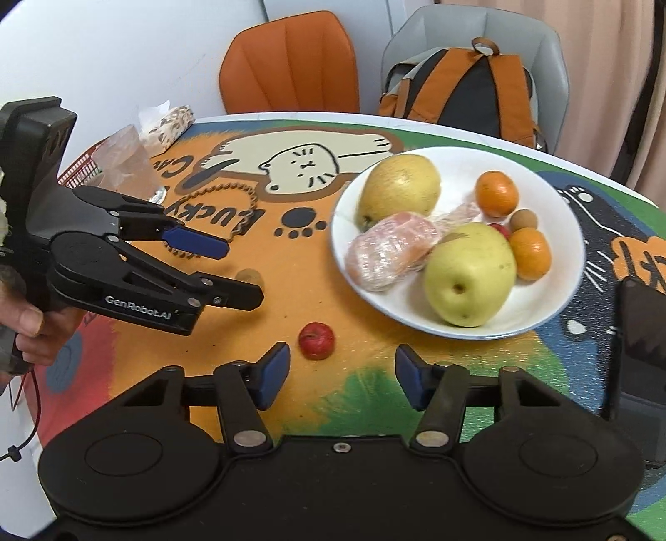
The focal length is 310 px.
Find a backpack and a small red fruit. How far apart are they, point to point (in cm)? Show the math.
Backpack: at (470, 92), depth ≈ 51.5 cm
Small red fruit: at (316, 340), depth ≈ 20.8 cm
Offset in the image plane ≈ 50.4 cm
Depth offset = 51.5 - 20.8 = 30.7 cm
Straight-line distance = sqrt(offset in the image plane^2 + depth offset^2) = sqrt(50.4^2 + 30.7^2) = 59.0 cm
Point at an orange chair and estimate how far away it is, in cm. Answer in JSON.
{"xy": [291, 63], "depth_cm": 87.8}
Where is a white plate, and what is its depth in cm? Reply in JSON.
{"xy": [554, 291], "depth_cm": 18.0}
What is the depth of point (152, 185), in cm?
38.2
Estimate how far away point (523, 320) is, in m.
0.169
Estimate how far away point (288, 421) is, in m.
0.194
